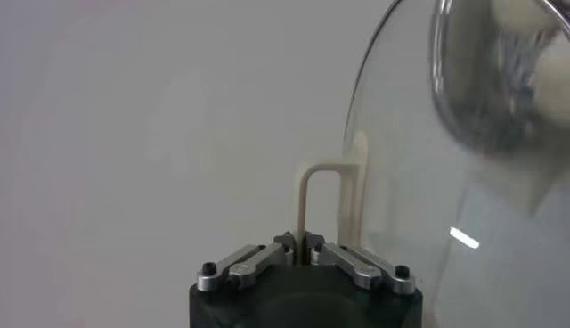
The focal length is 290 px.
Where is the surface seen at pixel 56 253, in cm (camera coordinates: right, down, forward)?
(-45.8, 17.5, 57.7)

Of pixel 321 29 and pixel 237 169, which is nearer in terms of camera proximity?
pixel 321 29

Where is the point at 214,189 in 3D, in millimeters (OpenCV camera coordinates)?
(-138, 46, 560)

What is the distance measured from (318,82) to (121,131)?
37.4cm

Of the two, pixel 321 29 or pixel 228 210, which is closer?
pixel 321 29

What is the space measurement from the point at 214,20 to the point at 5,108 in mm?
410

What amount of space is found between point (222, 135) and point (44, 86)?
0.326 m

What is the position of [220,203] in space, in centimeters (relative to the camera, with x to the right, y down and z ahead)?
(-12.7, 7.3, 56.4)

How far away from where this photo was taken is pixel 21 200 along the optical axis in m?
0.554

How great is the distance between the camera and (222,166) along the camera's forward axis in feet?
1.817

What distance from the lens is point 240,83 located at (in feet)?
1.741

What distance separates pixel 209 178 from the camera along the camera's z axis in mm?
557

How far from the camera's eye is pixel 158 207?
0.565 m

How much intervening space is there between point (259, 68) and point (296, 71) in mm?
66

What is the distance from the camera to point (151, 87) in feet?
1.731

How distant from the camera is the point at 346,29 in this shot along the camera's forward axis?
500mm

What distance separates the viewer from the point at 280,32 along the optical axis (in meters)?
0.505

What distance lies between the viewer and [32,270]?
0.582 m

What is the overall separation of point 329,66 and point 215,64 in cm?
20.5

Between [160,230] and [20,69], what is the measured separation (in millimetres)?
376
